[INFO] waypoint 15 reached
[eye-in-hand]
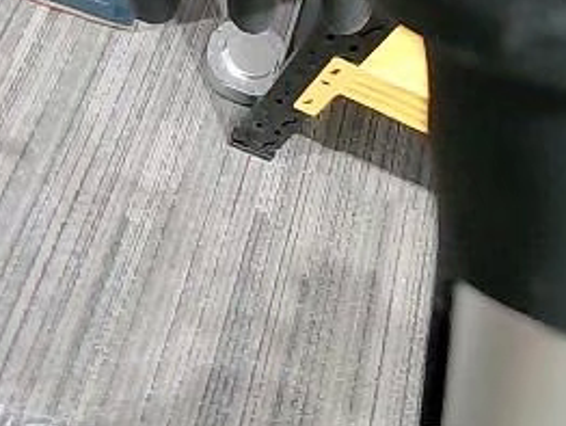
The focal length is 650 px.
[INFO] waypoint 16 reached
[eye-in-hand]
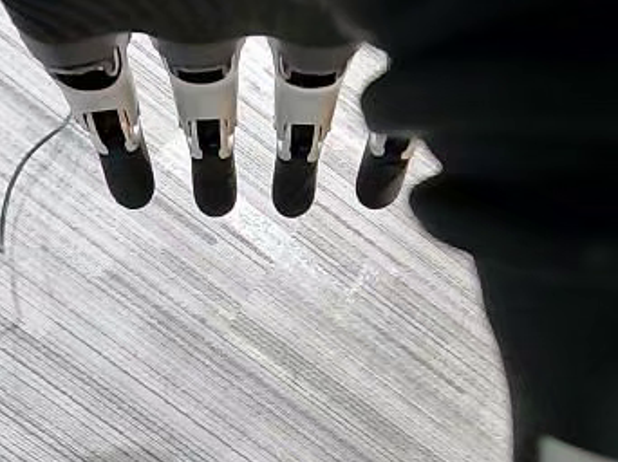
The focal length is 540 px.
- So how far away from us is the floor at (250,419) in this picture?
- 24.6 inches
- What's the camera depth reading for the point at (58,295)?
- 23.5 inches
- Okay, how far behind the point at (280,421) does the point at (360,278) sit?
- 7.0 inches
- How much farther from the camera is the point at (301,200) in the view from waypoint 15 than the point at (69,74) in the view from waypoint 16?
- 21.4 inches
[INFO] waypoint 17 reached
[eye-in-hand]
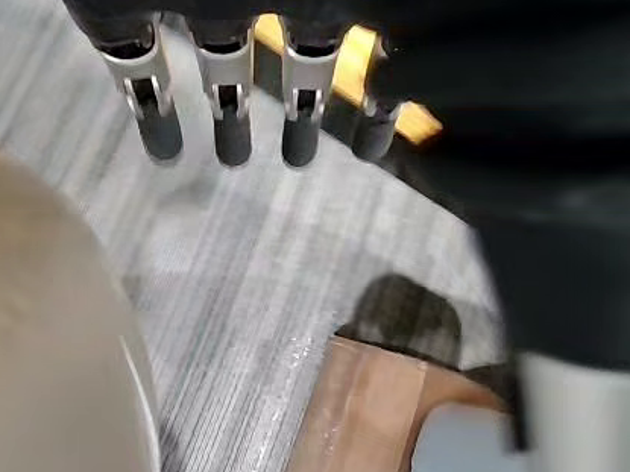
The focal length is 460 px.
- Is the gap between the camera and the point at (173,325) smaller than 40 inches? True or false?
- true
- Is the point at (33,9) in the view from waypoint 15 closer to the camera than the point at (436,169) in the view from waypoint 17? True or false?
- false
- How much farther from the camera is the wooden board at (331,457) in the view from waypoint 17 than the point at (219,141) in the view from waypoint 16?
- 13.4 inches
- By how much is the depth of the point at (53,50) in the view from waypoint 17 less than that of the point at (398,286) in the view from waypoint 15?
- 7.9 inches
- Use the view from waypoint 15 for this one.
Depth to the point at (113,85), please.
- 24.5 inches
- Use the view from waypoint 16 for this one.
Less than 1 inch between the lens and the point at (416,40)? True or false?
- false
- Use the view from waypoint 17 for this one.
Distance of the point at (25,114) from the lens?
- 18.0 inches
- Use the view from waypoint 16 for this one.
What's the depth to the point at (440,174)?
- 2.6 inches
